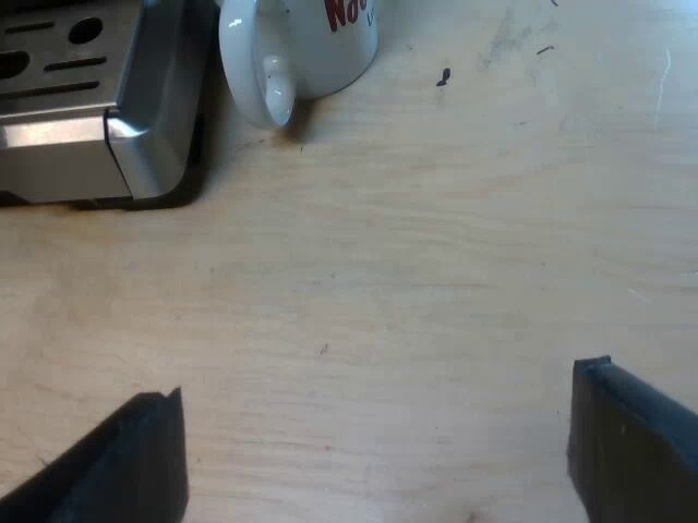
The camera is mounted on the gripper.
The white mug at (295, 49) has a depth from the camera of 33.6cm.
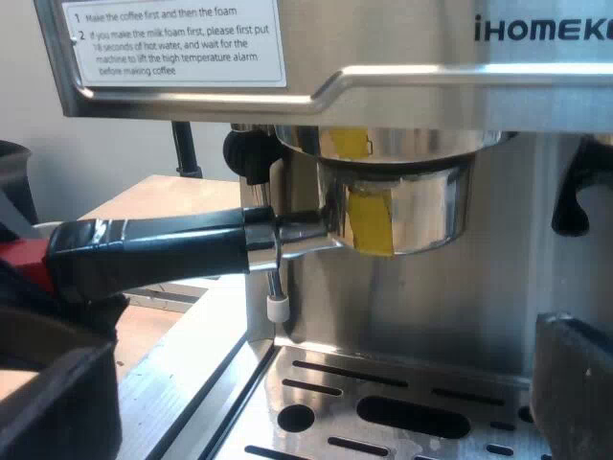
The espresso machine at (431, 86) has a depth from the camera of 15.3cm.
